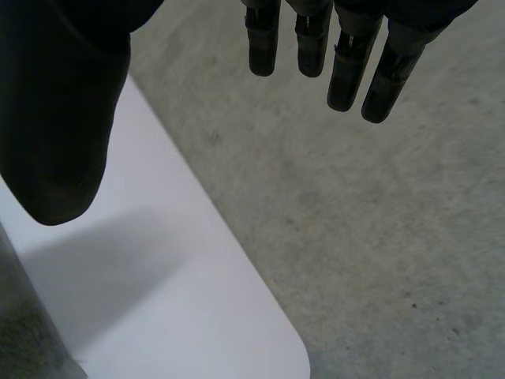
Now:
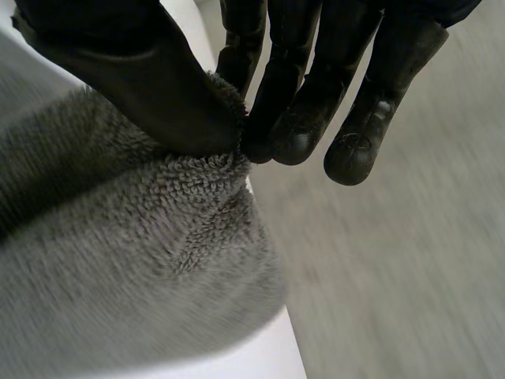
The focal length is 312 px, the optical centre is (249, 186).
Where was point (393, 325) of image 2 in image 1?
[304, 160]
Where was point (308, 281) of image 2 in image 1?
[211, 147]
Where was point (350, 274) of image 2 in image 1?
[251, 123]
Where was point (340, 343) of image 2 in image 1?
[260, 198]
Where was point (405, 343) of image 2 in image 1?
[320, 174]
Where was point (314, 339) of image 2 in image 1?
[234, 203]
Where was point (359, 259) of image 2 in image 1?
[255, 104]
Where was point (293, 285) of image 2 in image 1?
[199, 156]
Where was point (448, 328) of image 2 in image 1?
[356, 142]
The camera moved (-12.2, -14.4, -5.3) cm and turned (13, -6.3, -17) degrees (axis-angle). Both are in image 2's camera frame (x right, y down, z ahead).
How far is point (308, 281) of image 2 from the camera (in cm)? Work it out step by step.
In image 1: (211, 147)
Lens distortion: small
With the camera's turn undone = (211, 147) rotated by (-13, 6.3, 17) degrees = (248, 213)
Parallax in y = 213 - 281 = -68 px
Pixels from centre = 213 - 186 = 27 px
Depth = (focal length × move down - pixels from centre × move ahead) / parallax = (312 × (-14.4) - 27 × (-5.3)) / (-68) = (-4492.8 - (-143.1)) / (-68) = -4349.7 / (-68) = 64.0 cm
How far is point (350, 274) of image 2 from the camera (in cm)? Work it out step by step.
In image 1: (251, 123)
Lens distortion: small
With the camera's turn undone = (251, 123) rotated by (-13, 6.3, 17) degrees = (293, 202)
Parallax in y = 202 - 274 = -72 px
Pixels from centre = 202 - 186 = 16 px
Depth = (focal length × move down - pixels from centre × move ahead) / parallax = (312 × (-14.4) - 16 × (-5.3)) / (-72) = (-4492.8 - (-84.8)) / (-72) = -4408 / (-72) = 61.2 cm
